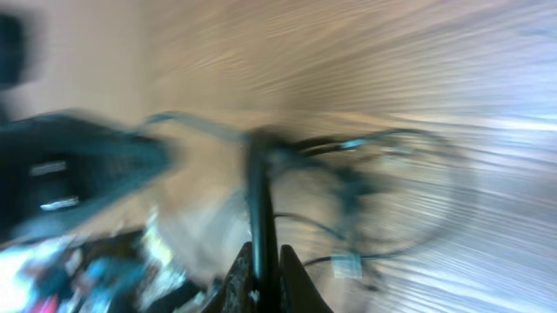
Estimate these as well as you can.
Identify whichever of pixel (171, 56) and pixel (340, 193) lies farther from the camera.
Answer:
pixel (171, 56)
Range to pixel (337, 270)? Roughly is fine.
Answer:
roughly 40 cm
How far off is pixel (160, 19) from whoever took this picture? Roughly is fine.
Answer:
roughly 81 cm
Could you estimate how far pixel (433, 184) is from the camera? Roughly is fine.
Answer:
roughly 30 cm
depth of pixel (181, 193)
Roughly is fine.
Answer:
roughly 76 cm
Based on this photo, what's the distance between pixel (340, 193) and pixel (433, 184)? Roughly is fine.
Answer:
roughly 12 cm
